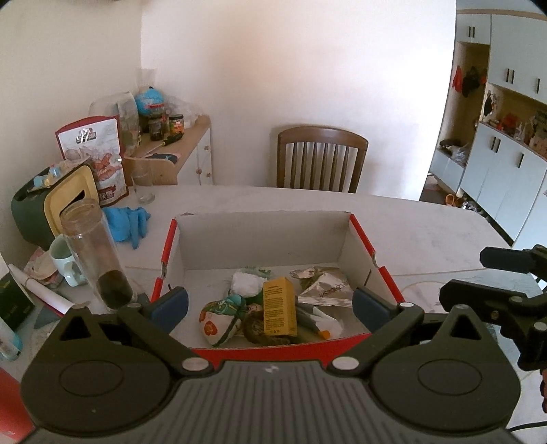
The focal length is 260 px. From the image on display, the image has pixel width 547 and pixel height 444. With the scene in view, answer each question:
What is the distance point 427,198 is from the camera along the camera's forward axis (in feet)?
6.659

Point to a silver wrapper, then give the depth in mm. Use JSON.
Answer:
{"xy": [325, 290], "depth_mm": 294}

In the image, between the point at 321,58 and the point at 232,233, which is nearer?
the point at 232,233

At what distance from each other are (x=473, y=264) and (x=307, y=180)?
0.814 m

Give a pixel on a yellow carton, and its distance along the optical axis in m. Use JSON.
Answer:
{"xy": [279, 309], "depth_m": 0.262}

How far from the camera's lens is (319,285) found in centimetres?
29.7

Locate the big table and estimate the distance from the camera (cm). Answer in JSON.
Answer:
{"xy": [427, 225], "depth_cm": 50.1}

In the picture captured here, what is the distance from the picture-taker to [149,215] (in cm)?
46.5

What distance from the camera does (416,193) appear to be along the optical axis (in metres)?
1.113

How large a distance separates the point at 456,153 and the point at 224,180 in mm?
2089

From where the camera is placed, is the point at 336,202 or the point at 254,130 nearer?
the point at 336,202

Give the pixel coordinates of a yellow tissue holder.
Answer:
[70,202]

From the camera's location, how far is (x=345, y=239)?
36.7 centimetres

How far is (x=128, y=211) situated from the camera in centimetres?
41.5

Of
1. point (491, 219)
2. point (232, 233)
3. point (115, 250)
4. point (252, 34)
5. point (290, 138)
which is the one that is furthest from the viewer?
point (491, 219)

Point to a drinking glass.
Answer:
[143, 186]

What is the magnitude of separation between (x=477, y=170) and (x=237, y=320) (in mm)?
2304

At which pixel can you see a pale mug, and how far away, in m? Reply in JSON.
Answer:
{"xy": [65, 261], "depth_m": 0.270}

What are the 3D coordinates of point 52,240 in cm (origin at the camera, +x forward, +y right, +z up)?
(29.5, -34.3, -1.5)

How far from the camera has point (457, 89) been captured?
5.520ft

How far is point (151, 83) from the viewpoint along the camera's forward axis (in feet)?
2.677

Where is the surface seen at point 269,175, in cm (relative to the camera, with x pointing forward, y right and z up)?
(109.7, -1.1, 24.0)

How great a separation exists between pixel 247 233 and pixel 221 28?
2.807ft
